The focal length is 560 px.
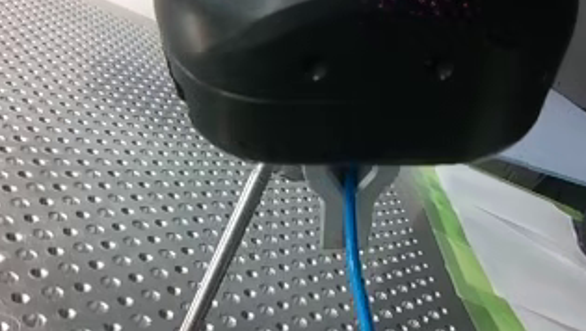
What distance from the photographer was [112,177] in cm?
36.6

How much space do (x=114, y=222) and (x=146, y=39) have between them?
1.422 ft

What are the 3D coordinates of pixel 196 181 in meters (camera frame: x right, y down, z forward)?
(-0.070, 0.012, 0.411)

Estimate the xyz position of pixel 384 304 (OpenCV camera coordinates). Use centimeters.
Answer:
(5.9, 9.0, 36.2)

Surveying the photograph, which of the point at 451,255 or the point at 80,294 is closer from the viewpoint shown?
the point at 80,294

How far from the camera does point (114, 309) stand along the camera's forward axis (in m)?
0.256

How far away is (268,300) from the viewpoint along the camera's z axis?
1.026 feet

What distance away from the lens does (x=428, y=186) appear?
0.645 m

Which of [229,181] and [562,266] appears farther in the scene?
[562,266]

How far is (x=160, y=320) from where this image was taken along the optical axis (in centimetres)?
26.1

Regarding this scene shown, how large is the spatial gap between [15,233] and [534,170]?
0.809 m

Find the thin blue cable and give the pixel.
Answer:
(359, 305)

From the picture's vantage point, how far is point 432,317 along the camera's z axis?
0.372 m

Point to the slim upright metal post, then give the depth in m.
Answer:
(211,285), 0.223 m

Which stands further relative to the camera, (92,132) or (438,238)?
(438,238)

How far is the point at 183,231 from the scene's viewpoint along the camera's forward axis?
0.341 metres

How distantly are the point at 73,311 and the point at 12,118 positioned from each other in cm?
18.9

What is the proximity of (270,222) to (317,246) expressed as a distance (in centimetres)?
3.7

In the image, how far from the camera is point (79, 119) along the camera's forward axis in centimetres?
42.2
